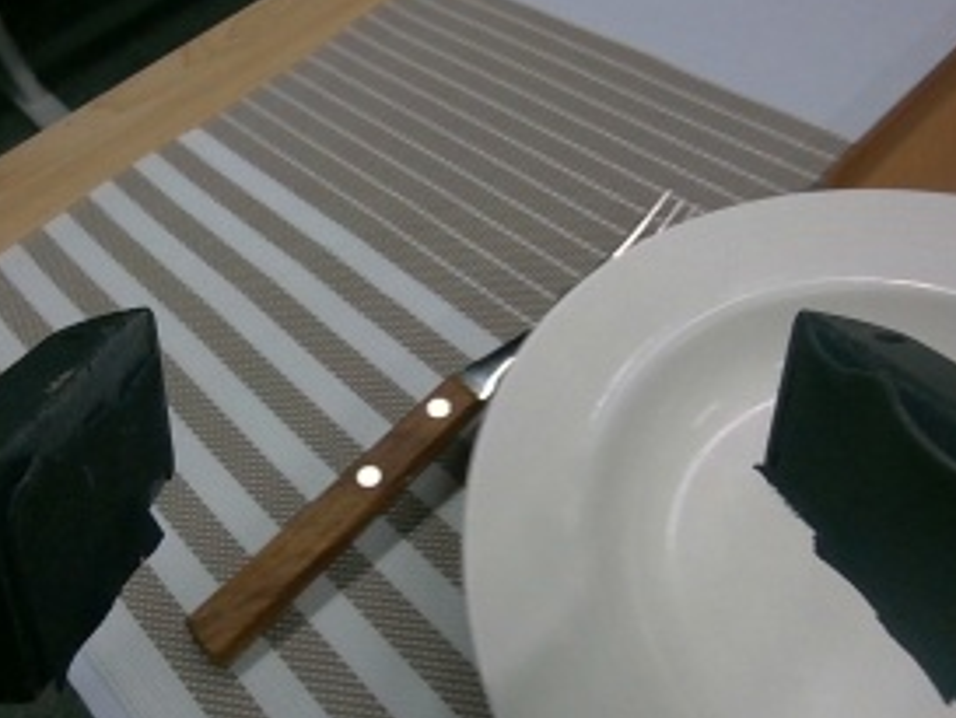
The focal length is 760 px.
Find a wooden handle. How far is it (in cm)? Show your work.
Location: (253, 600)
Edge pixels: (203, 647), (465, 385)
Size in the image = sqrt((465 - 203)^2 + (647 - 385)^2) = 371 px
Physical size ≈ 9.7 cm
Depth = focal length * physical size / size in the image = 760 * 9.7 / 371 = 19.9 cm
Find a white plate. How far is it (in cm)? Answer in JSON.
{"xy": [702, 674], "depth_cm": 17.3}
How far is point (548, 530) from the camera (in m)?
0.177
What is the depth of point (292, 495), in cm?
22.4
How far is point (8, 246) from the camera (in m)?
0.328
